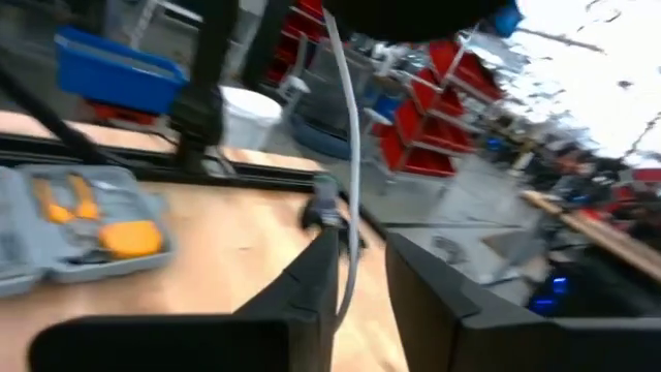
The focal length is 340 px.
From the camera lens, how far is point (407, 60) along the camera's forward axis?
10.803ft

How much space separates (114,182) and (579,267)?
106.55 inches

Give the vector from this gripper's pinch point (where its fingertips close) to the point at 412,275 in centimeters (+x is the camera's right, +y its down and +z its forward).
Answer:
(0.8, 0.2, -3.1)

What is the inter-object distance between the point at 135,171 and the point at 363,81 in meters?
2.12

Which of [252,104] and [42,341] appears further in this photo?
[252,104]

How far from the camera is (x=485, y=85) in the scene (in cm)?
318.7

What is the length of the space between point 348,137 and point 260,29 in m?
2.65

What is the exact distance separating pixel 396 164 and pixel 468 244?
100.7 cm

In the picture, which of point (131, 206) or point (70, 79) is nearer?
point (131, 206)

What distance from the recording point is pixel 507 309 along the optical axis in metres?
0.06

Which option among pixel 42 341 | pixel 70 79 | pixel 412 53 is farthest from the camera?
pixel 412 53

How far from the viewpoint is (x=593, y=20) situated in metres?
3.56

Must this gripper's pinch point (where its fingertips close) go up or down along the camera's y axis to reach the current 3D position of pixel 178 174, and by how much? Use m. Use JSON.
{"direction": "up", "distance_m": 0.042}

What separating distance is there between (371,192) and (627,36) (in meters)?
3.21

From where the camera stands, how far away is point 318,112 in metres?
2.39

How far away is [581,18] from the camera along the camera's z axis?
3.59 metres

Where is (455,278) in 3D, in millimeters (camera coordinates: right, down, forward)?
(27, 20, 74)

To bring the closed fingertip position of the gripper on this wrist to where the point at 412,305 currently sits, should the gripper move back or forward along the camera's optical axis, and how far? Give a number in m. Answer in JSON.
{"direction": "back", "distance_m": 0.030}

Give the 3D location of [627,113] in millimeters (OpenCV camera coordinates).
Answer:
(3310, -836, 3709)

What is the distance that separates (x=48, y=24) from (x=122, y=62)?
1193 mm

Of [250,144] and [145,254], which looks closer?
[145,254]

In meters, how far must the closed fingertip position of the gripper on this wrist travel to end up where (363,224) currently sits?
0.63

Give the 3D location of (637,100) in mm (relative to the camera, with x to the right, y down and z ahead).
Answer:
(3363, -957, 3643)

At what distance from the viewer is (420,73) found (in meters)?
3.05

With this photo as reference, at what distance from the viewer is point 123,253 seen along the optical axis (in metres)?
0.37

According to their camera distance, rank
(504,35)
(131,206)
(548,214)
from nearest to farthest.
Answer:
(131,206)
(548,214)
(504,35)

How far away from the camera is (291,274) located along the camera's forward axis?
74 millimetres
